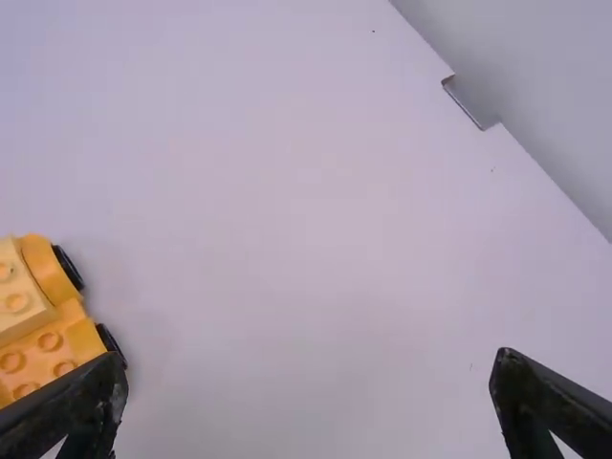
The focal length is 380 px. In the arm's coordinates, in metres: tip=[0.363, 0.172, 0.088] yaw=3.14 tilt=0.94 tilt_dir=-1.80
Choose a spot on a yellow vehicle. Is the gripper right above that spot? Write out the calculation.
Yellow vehicle: at (50, 337)
Where the gripper would land: (244, 395)
Offset right in the picture: about -0.095 m
Offset up in the picture: about 0.024 m
Picture right, in the arm's axes = (cos(yaw), sin(yaw)) = (cos(3.14), sin(3.14)) = (-1.000, 0.002)
Picture up, in the arm's axes = (-sin(yaw), cos(yaw)) = (-0.002, -1.000)
Move = offset right * picture right + offset up * picture up = -0.095 * (-1.000, 0.002) + 0.024 * (-0.002, -1.000) = (0.095, -0.024) m
Goal = tip + move = (0.363, 0.172) + (0.095, -0.024) = (0.458, 0.148) m
Length of the move = sqrt(0.095^2 + (-0.024)^2) = 0.098 m
Lined up (within 0.02 m)? 0.098 >= 0.02, so no
